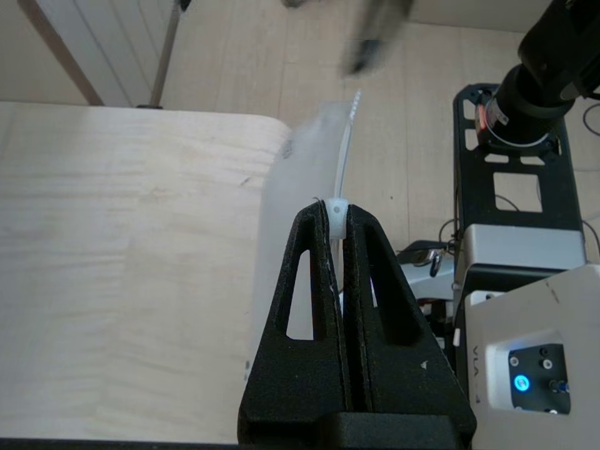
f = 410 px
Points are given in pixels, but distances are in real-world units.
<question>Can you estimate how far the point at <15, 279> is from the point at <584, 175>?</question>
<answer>Roughly 1481 mm.</answer>
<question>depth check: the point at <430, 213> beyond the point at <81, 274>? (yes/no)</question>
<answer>Yes.</answer>
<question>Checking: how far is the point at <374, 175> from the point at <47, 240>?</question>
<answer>Roughly 1013 mm.</answer>
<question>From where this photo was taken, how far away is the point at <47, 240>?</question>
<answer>Roughly 327 mm.</answer>
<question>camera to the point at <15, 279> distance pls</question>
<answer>Roughly 315 mm.</answer>
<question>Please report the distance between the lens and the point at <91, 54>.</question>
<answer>Roughly 867 mm.</answer>
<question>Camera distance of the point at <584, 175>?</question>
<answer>Roughly 1266 mm.</answer>
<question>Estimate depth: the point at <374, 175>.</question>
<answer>Roughly 1230 mm.</answer>
